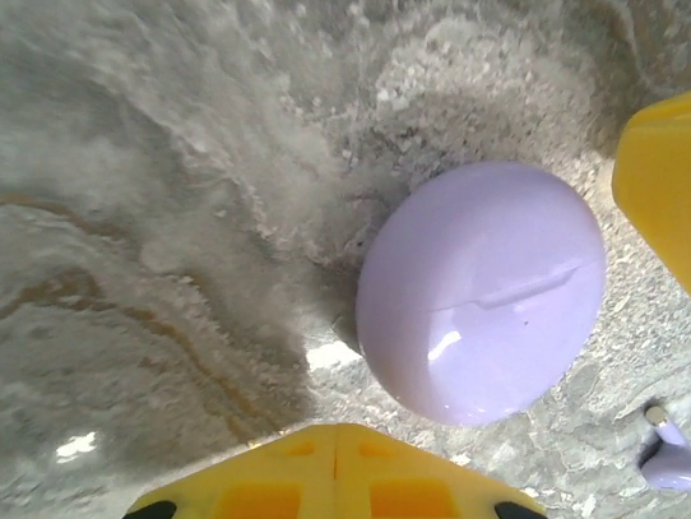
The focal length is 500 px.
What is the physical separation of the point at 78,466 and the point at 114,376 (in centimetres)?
1.8

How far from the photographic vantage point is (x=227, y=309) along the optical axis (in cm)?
8.5

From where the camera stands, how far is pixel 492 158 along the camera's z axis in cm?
9.8

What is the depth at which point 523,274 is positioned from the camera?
81 millimetres

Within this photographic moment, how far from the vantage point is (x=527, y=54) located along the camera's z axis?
3.69 inches

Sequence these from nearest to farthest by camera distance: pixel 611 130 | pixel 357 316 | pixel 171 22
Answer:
pixel 171 22 → pixel 357 316 → pixel 611 130

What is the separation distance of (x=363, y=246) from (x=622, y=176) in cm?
5.3

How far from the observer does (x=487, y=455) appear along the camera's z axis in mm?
128

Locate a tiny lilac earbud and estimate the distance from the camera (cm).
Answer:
(669, 457), 15.9 cm

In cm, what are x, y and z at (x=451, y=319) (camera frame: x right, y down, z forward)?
(1.6, 0.9, 7.8)

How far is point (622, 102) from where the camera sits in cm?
10.8

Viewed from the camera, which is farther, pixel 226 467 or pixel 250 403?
pixel 250 403

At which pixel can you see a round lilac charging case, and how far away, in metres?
(481, 291), 0.079 metres

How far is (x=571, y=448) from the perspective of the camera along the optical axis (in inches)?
5.65

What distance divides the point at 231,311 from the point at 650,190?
0.256 ft

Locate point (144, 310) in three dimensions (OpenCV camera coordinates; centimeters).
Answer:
(-3.2, 0.8, 7.9)

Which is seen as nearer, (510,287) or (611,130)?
(510,287)

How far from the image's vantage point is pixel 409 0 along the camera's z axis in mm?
81

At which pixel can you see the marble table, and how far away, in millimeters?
(105, 212), 72 millimeters

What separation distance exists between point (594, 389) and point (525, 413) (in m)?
0.024
